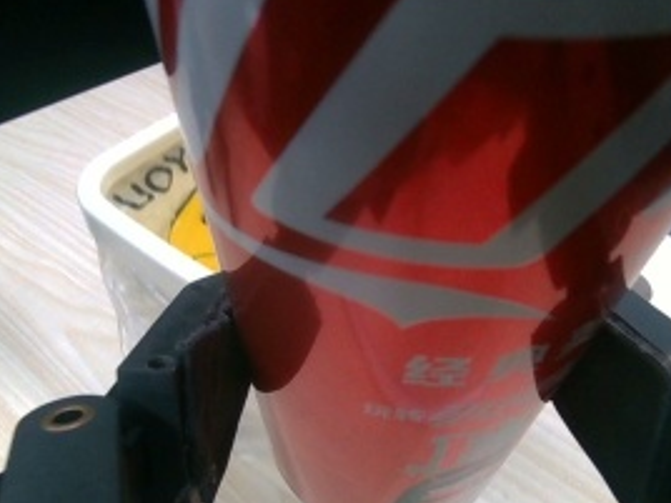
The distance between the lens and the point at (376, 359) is 6.3cm.
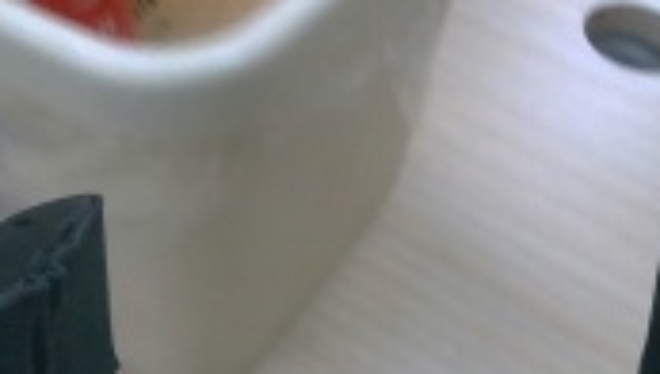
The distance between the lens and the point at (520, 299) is 29.4cm.
